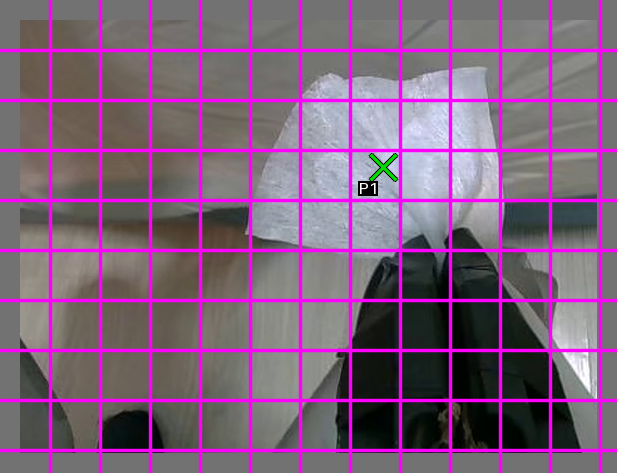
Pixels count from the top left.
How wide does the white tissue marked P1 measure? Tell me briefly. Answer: Close to 5.7 centimetres.
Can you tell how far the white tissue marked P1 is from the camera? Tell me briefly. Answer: It's about 11.3 centimetres away.
